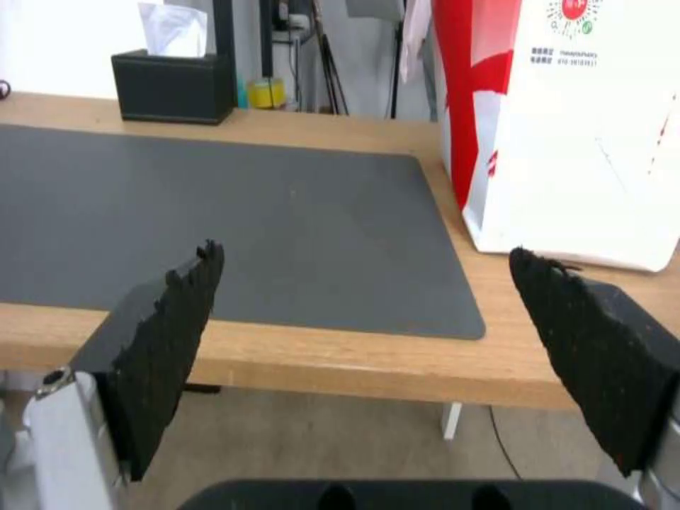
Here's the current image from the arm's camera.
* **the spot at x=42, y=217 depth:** 40.8 centimeters
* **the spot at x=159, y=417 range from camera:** 8.4 centimeters
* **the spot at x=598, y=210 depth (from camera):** 32.5 centimeters
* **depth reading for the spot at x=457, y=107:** 37.6 centimeters
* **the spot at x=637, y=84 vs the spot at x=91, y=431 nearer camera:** the spot at x=91, y=431
